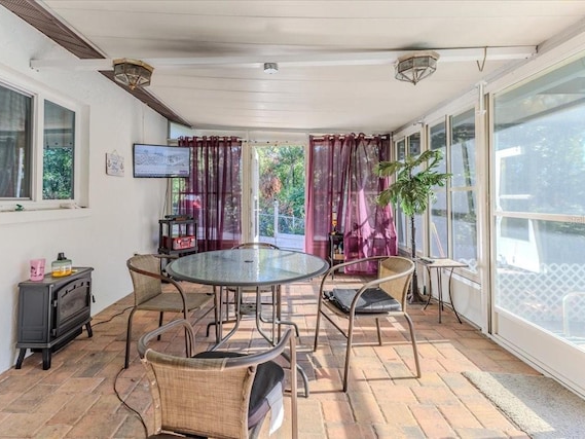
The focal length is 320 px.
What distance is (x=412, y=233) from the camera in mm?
3820

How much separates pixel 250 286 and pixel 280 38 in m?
1.74

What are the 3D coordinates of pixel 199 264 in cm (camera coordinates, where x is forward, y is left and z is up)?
(217, 63, -31)

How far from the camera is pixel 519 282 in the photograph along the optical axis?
2.58m

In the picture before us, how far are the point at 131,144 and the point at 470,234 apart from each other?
3.98 m

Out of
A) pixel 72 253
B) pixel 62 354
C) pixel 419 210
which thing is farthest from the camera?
pixel 419 210

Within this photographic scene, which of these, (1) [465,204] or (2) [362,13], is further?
(1) [465,204]

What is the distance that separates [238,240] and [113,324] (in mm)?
2311

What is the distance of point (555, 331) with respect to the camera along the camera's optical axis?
7.26ft

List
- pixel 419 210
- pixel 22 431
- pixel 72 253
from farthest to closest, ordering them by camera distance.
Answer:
pixel 419 210
pixel 72 253
pixel 22 431

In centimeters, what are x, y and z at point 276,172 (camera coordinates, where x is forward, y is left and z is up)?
(557, 29, 83)

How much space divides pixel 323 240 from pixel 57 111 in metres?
3.75

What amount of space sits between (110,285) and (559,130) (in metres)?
4.26

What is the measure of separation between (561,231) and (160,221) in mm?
4217

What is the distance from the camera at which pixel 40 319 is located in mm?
2167

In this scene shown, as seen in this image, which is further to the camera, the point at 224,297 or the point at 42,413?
the point at 224,297

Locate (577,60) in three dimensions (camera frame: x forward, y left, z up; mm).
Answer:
(2085, -1847, 1034)

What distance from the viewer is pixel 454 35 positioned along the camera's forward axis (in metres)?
2.20

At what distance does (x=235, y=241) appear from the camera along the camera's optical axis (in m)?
5.04

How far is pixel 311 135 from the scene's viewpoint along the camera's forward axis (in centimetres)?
515

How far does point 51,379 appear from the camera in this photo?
2.05 metres

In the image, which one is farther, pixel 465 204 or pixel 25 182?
pixel 465 204

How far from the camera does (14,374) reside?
2.10 meters
